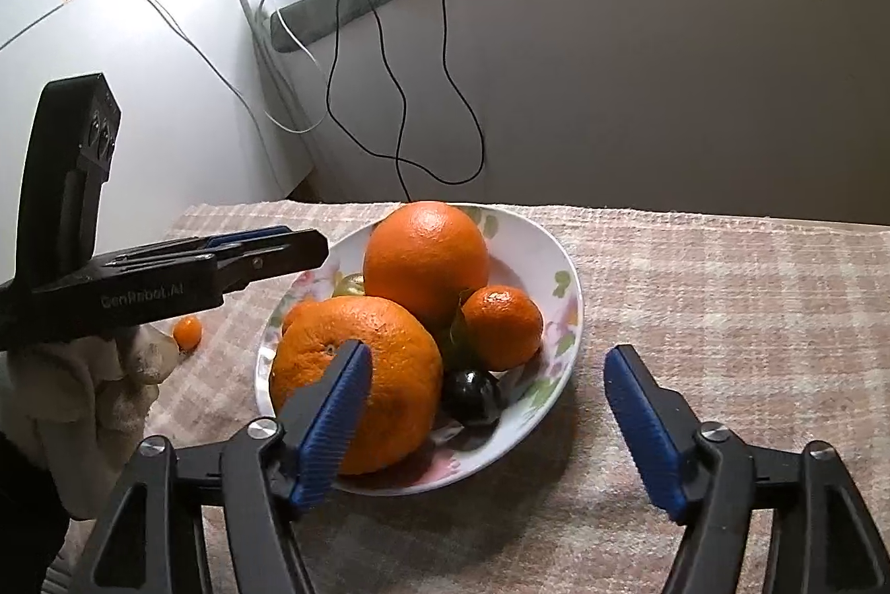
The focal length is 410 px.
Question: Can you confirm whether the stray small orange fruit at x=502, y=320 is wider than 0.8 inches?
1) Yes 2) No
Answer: 1)

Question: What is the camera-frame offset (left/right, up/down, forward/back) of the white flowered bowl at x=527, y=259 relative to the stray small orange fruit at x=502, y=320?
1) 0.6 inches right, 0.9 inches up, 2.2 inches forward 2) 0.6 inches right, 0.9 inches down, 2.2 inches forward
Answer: 1)

